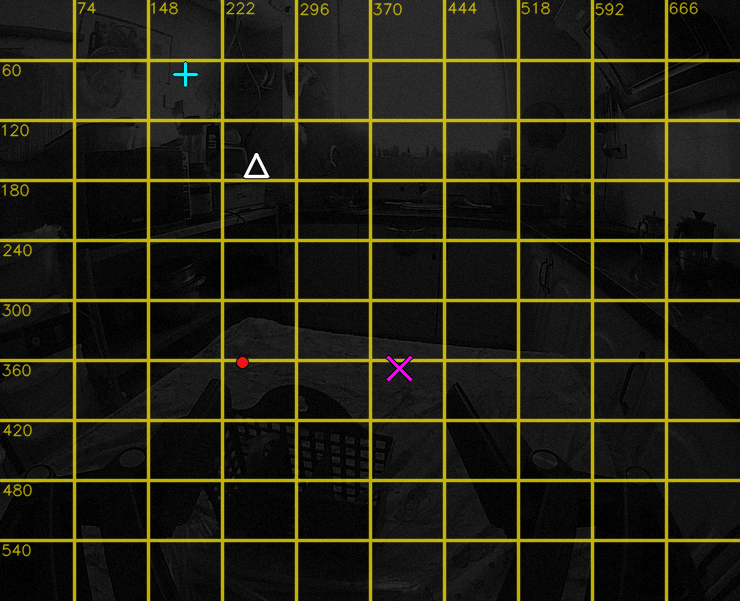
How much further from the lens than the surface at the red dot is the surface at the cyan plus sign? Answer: 2.4 feet.
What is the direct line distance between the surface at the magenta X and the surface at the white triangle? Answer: 5.9 feet.
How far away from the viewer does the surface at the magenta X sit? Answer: 2.1 feet.
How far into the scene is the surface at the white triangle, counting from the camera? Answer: 6.5 feet.
